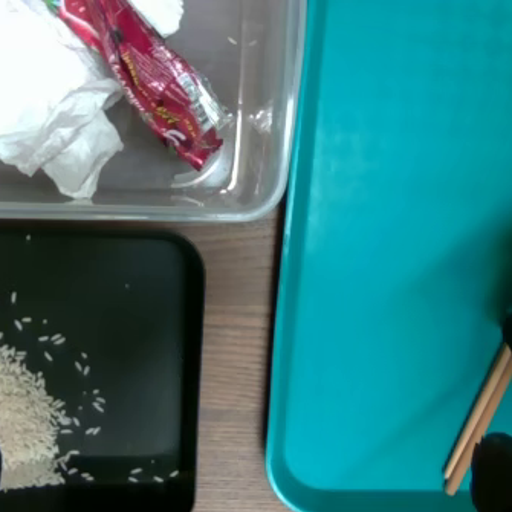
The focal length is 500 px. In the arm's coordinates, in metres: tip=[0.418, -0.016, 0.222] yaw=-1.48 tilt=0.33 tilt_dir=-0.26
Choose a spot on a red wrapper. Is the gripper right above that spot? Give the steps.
Red wrapper: pixel (173, 100)
Where the gripper would land: (195, 279)
Offset right in the picture: about -0.013 m
Offset up in the picture: about 0.103 m
Picture right, in the arm's axes = (cos(yaw), sin(yaw)) = (cos(-1.48), sin(-1.48)) = (0.091, -0.996)
Picture up, in the arm's axes = (-sin(yaw), cos(yaw)) = (0.996, 0.091)
Move = offset right * picture right + offset up * picture up = -0.013 * (0.091, -0.996) + 0.103 * (0.996, 0.091) = (0.101, 0.022) m
New position = tip + move = (0.418, -0.016) + (0.101, 0.022) = (0.519, 0.006) m
Length of the move = sqrt(0.101^2 + 0.022^2) = 0.103 m
Lined up (within 0.02 m)? 0.103 >= 0.02, so no
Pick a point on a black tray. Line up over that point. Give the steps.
Black tray: pixel (103, 281)
Where the gripper would land: (195, 279)
Offset right in the picture: about -0.057 m
Offset up in the picture: about -0.002 m
Picture right, in the arm's axes = (cos(yaw), sin(yaw)) = (cos(-1.48), sin(-1.48)) = (0.091, -0.996)
Picture up, in the arm's axes = (-sin(yaw), cos(yaw)) = (0.996, 0.091)
Move = offset right * picture right + offset up * picture up = -0.057 * (0.091, -0.996) + (-0.002) * (0.996, 0.091) = (-0.007, 0.057) m
New position = tip + move = (0.418, -0.016) + (-0.007, 0.057) = (0.411, 0.041) m
Length of the move = sqrt((-0.007)^2 + 0.057^2) = 0.057 m
Lined up already (within 0.02 m)? 0.057 >= 0.02, so no
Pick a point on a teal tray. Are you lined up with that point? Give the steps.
Teal tray: pixel (466, 93)
Where the gripper would land: (195, 279)
Offset right in the picture: about 0.172 m
Offset up in the picture: about 0.119 m
Picture right, in the arm's axes = (cos(yaw), sin(yaw)) = (cos(-1.48), sin(-1.48)) = (0.091, -0.996)
Picture up, in the arm's axes = (-sin(yaw), cos(yaw)) = (0.996, 0.091)
Move = offset right * picture right + offset up * picture up = 0.172 * (0.091, -0.996) + 0.119 * (0.996, 0.091) = (0.134, -0.160) m
New position = tip + move = (0.418, -0.016) + (0.134, -0.160) = (0.552, -0.176) m
Length of the move = sqrt(0.134^2 + (-0.160)^2) = 0.209 m
Lined up (within 0.02 m)? 0.209 >= 0.02, so no
